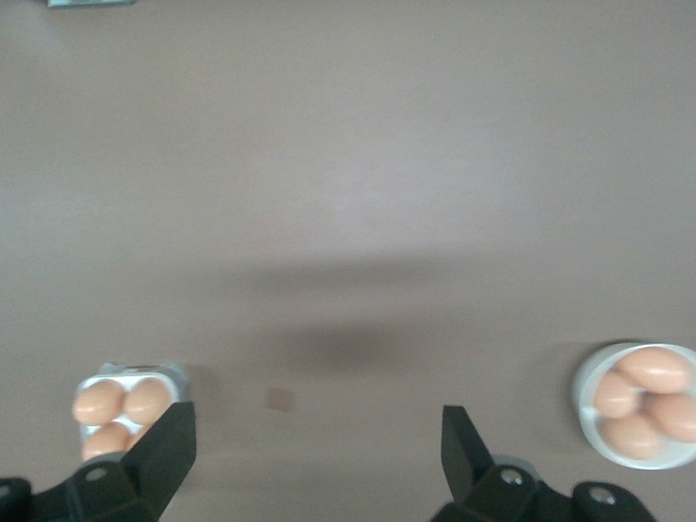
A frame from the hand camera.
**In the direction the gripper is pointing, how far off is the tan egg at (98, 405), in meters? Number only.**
0.230

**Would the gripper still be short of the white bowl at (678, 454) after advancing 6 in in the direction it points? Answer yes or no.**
Yes

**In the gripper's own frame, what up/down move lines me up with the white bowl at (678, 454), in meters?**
0.143 down

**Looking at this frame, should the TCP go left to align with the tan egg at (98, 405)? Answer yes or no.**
Yes

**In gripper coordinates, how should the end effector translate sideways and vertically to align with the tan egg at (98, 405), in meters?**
0.231 left, then 0.105 down

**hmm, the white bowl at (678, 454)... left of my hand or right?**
right

